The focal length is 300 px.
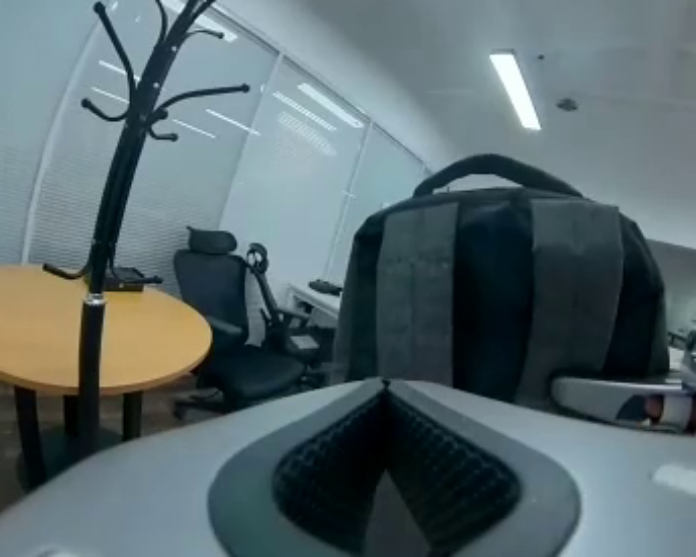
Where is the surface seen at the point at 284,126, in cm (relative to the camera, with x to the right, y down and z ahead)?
(-46.7, -105.7, 197.7)

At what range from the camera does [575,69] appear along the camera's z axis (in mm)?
2188

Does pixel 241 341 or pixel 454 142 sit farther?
pixel 454 142

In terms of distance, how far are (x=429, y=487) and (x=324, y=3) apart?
8.995 ft

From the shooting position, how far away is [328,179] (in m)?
2.413

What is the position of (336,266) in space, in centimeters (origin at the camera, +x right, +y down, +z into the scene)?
(-10.2, -10.9, 278.2)

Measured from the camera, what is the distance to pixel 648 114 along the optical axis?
7.073 feet

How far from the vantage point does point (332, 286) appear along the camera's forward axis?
2491mm

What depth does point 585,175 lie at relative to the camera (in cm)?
301.3

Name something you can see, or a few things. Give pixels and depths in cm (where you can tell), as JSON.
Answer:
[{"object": "backpack", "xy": [496, 282]}, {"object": "coat rack", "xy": [112, 181], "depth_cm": 50.6}]

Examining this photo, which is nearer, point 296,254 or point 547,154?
point 296,254

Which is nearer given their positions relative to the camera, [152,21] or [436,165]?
[152,21]

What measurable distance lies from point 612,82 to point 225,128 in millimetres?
3664

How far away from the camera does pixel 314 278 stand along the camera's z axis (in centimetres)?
261.8

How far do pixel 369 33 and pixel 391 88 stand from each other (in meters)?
0.570

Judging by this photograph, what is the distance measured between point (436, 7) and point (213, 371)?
3147 mm

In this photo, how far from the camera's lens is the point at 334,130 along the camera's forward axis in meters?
2.293

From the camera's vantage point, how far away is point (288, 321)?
5.974 feet
